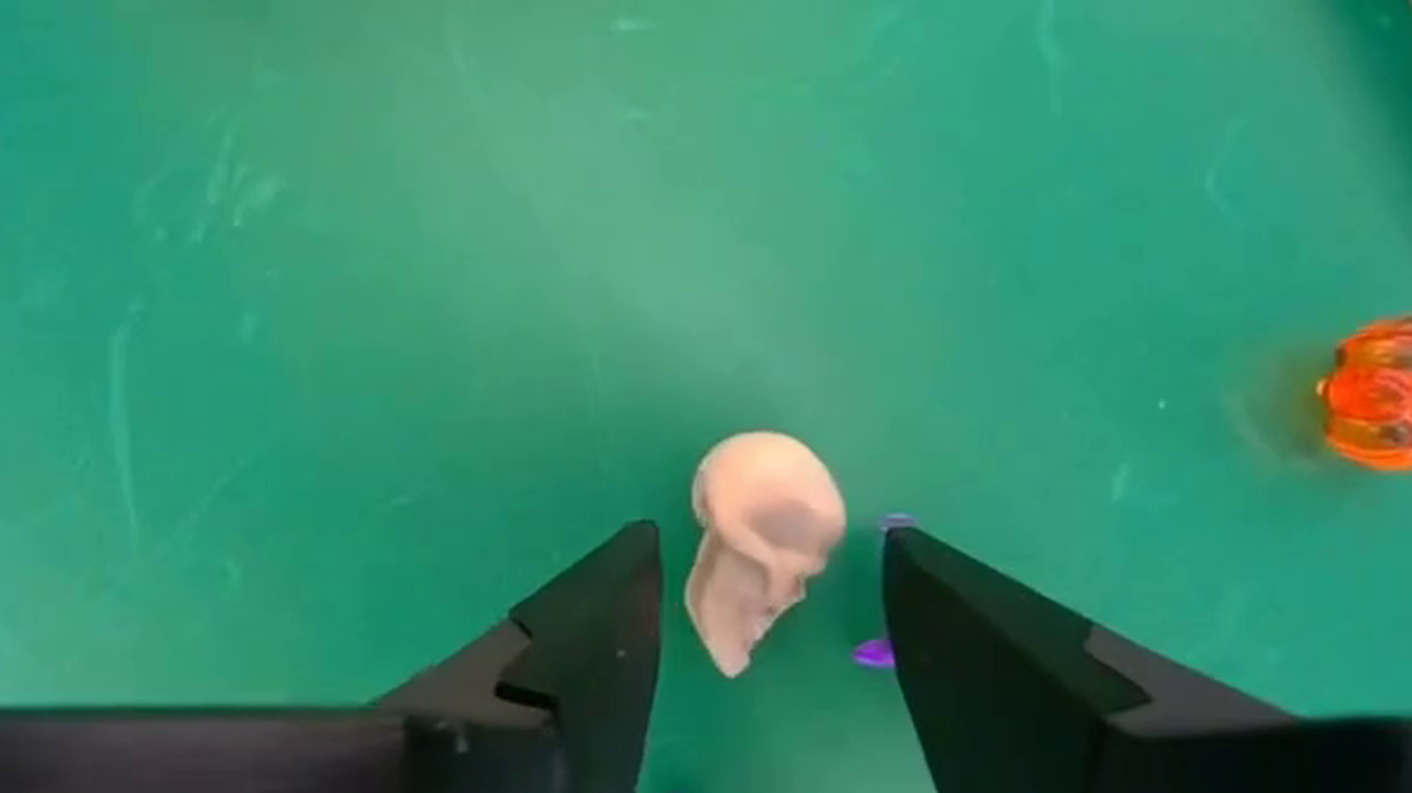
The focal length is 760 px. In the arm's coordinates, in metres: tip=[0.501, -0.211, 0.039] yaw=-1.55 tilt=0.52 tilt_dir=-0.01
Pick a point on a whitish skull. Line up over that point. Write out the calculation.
Whitish skull: at (761, 565)
Spot straight below the gripper: (772, 556)
Offset right in the picture ≈ -0.001 m
Offset up in the picture ≈ -0.001 m
Picture right, in the arm's axes = (cos(yaw), sin(yaw)) = (cos(-1.55), sin(-1.55)) = (0.021, -1.000)
Picture up, in the arm's axes = (-sin(yaw), cos(yaw)) = (1.000, 0.021)
Move = offset right · picture right + offset up · picture up = -0.001 · (0.021, -1.000) + (-0.001) · (1.000, 0.021) = (-0.001, 0.001) m
Goal = tip + move = (0.501, -0.211) + (-0.001, 0.001) = (0.500, -0.210) m
Distance to move = √((-0.001)² + 0.001²) = 0.001 m
Lined up already (within 0.02 m)? 0.001 < 0.02, so yes
